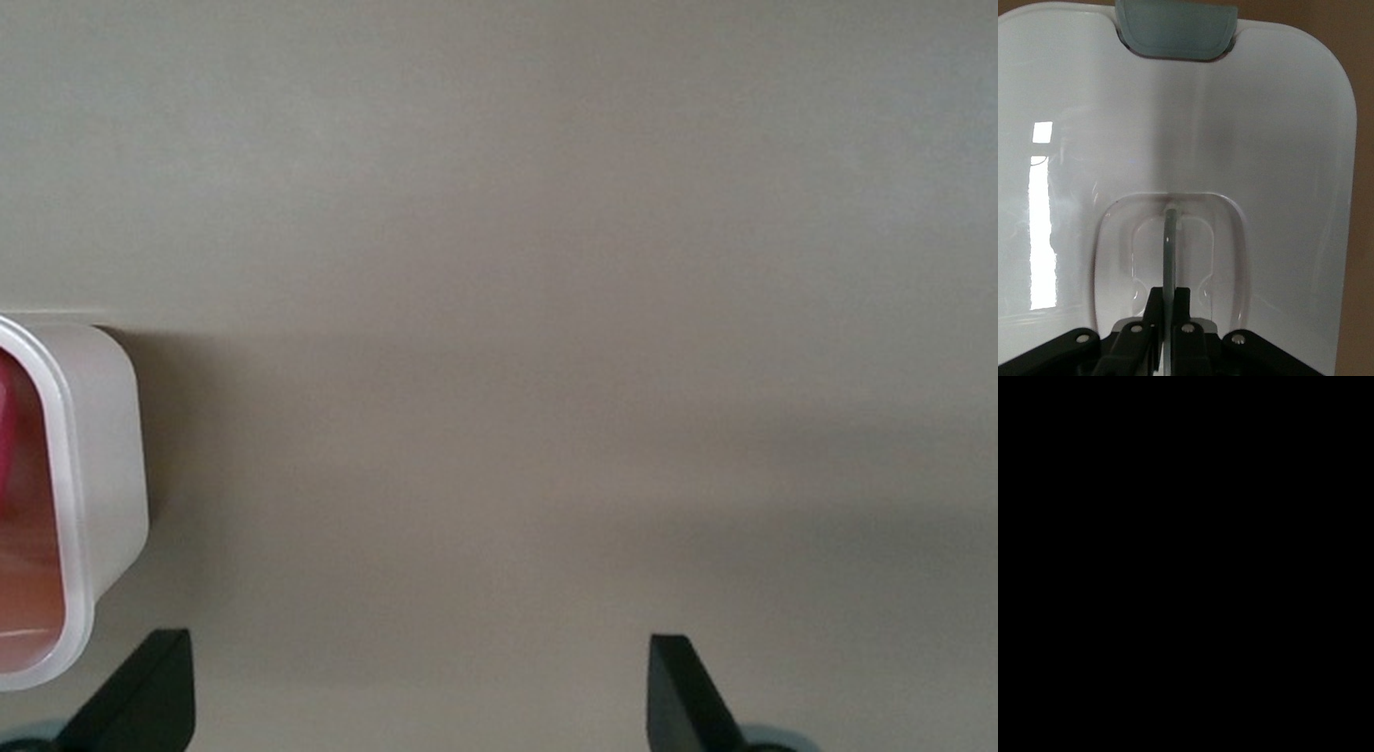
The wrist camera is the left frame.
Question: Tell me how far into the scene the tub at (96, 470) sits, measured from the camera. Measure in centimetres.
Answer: 48 cm.

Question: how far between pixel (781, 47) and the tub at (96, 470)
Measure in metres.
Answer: 0.53 m.

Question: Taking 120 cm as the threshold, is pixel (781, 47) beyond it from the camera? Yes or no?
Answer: No.

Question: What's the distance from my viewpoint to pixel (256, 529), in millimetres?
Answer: 597 mm.

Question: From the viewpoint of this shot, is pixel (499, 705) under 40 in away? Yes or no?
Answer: Yes.

